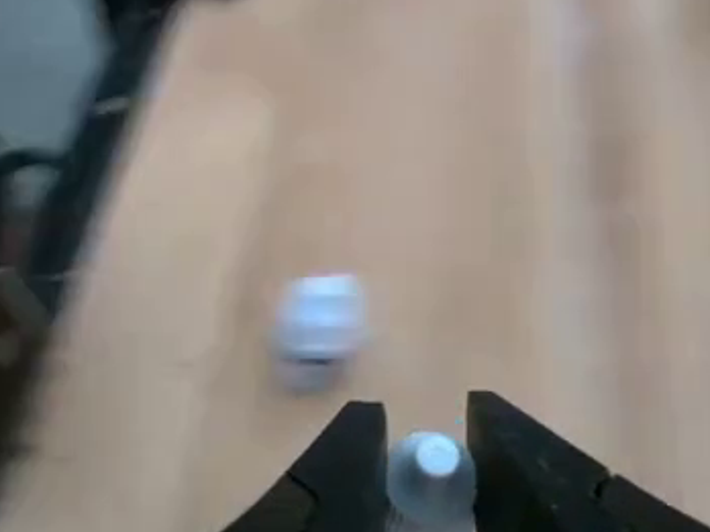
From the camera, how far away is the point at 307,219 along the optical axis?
0.22 metres

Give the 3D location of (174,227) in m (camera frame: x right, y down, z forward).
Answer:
(-0.057, -0.012, 0.210)

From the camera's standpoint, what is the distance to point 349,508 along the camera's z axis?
6.6cm

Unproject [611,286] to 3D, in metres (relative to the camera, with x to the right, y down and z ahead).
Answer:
(0.086, 0.007, 0.222)

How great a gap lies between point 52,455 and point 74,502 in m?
0.01

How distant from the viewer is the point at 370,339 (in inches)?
7.86

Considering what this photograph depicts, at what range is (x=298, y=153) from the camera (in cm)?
23.1

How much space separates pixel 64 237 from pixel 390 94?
0.13 m

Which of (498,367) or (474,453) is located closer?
(474,453)

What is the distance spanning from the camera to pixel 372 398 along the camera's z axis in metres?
0.19

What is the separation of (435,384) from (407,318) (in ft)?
0.07

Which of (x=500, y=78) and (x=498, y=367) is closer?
(x=498, y=367)

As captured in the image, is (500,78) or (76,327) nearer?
(76,327)

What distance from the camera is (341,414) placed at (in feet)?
0.31

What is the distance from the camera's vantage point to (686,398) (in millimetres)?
205

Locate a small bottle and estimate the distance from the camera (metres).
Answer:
(423, 500), 0.091 metres

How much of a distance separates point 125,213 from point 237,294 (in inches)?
1.79

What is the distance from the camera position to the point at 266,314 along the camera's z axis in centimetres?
19.9
